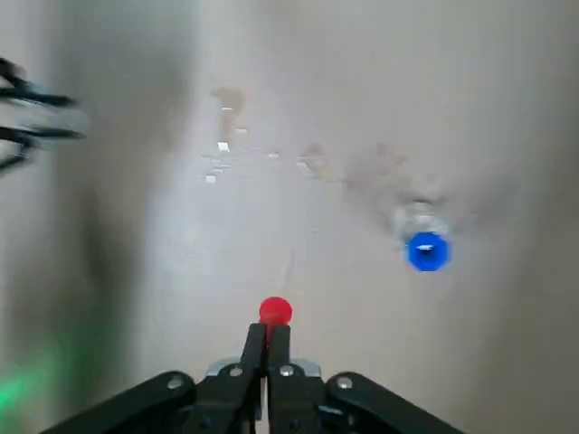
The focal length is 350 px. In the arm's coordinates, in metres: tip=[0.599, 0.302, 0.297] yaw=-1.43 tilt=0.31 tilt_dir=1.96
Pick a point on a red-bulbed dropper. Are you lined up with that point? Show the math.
Red-bulbed dropper: at (276, 310)
Spot straight below the gripper: (355, 219)
Error right in the image ≈ -0.003 m
Error up in the image ≈ 0.007 m, after correcting for the viewing angle (in raw pixels, the point is below the landing spot)
Image right, in the arm's axes = (cos(yaw), sin(yaw)) = (cos(-1.43), sin(-1.43)) = (0.140, -0.990)
Image up, in the arm's axes = (-sin(yaw), cos(yaw)) = (0.990, 0.140)
Move = error right · image right + error up · image up = -0.003 · (0.140, -0.990) + 0.007 · (0.990, 0.140) = (0.007, 0.004) m
Goal = tip + move = (0.599, 0.302) + (0.007, 0.004) = (0.606, 0.306) m
Length of the move = √(0.007² + 0.004²) = 0.008 m
Lined up (within 0.02 m)? 0.008 < 0.02, so yes
